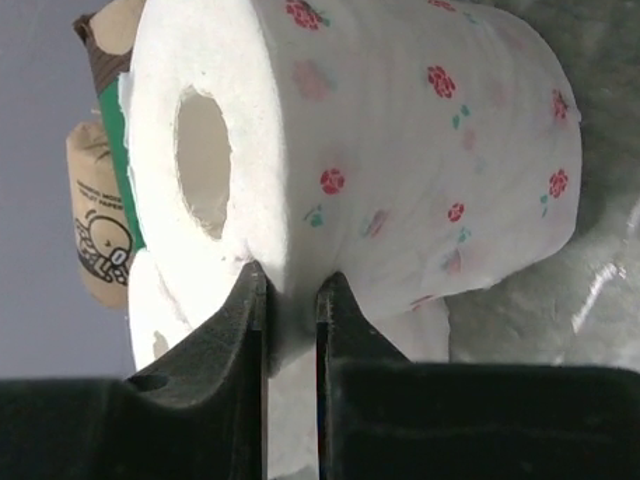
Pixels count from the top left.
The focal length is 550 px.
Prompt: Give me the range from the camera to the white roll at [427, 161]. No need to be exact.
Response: 0.14 m

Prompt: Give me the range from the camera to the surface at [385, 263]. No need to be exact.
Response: 0.15 m

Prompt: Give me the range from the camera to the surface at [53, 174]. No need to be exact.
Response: 0.60 m

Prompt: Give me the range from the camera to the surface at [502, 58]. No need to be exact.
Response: 0.16 m

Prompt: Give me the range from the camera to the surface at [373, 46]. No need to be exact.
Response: 0.13 m

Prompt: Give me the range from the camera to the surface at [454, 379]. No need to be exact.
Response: 0.04 m

